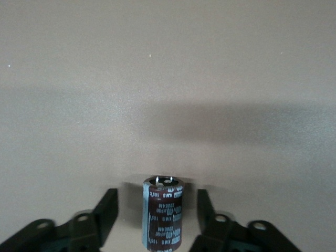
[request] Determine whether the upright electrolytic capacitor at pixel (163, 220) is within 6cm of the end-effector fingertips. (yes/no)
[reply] yes
